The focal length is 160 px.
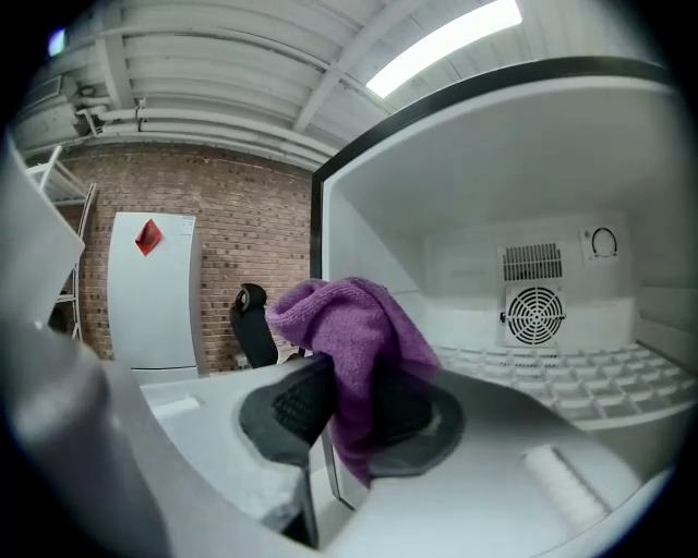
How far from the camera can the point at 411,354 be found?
0.270 ft

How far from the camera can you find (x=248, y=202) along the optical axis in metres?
1.298

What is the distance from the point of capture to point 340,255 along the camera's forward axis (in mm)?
144

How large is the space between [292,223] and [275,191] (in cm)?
38.1

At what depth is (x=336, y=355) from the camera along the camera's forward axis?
0.287ft

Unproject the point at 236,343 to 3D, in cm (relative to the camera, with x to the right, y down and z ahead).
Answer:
(-102.2, 58.5, 121.3)

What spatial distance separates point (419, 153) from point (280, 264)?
1.577 meters

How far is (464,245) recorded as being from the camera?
230mm

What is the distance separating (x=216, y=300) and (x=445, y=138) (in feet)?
5.316

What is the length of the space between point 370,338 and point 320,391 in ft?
0.134

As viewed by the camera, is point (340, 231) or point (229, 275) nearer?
point (340, 231)

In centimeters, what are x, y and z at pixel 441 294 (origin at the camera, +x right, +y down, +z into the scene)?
(14.9, 2.9, 25.6)

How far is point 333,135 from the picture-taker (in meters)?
1.486

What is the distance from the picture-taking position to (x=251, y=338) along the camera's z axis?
866mm

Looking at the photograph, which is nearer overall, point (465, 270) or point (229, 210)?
point (465, 270)

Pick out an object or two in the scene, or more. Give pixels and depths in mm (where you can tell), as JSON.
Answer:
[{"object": "back-wall fan", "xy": [534, 311]}, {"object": "cloth", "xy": [354, 328], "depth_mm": 85}]

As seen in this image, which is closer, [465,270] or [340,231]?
[340,231]

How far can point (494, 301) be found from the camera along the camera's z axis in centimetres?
19.8
